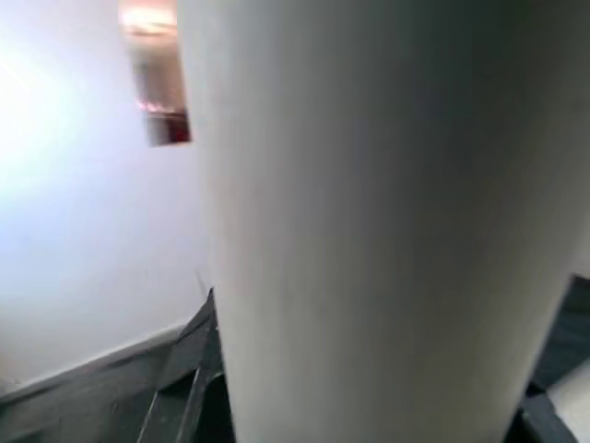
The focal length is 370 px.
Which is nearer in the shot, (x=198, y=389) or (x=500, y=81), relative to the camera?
(x=500, y=81)

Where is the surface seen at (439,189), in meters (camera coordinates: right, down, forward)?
(0.016, -0.003, 0.042)

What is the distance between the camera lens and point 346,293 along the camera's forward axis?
48mm

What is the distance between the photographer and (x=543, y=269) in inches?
1.89

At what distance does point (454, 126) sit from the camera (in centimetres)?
4.0

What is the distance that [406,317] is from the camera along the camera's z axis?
0.159ft

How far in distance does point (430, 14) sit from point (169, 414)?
6.6cm

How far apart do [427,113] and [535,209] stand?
0.058ft

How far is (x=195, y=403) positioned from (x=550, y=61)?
0.218ft

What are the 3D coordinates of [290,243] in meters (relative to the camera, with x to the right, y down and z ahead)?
(-0.001, 0.003, 0.048)

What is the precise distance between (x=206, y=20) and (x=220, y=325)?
0.04 m

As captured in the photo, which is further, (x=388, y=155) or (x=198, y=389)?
(x=198, y=389)

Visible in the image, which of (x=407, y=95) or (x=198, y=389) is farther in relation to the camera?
(x=198, y=389)

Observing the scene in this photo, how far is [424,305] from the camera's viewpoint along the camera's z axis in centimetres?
4.7

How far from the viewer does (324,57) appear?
0.129 ft

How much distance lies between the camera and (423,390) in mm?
54

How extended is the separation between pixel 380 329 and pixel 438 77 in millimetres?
31

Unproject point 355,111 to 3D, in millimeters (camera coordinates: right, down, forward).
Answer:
(6, -12, 40)

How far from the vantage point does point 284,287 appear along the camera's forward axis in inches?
2.01

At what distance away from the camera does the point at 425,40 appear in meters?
0.04
